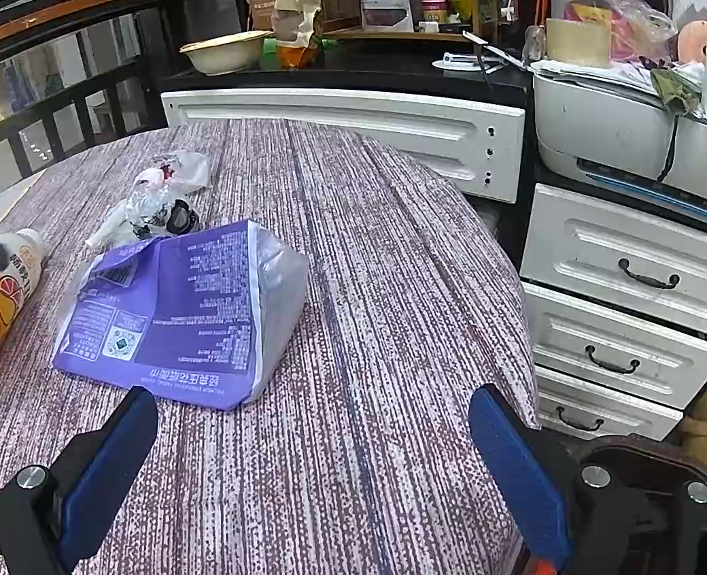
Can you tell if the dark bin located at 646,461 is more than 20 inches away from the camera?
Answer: No
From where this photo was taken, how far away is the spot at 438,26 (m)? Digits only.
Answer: 0.693
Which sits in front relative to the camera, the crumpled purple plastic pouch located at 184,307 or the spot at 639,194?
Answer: crumpled purple plastic pouch located at 184,307
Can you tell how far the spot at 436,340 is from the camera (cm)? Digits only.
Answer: 22.4
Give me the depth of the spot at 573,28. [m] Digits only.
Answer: 0.441
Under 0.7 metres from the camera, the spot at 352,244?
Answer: Yes
